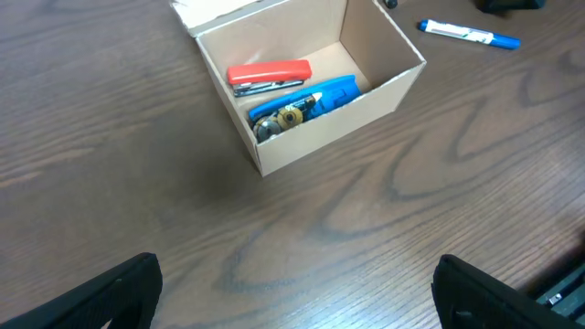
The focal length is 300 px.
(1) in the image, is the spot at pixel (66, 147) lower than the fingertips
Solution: no
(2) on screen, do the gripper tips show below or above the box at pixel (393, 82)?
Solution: below
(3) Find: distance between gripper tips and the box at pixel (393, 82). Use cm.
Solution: 25.4
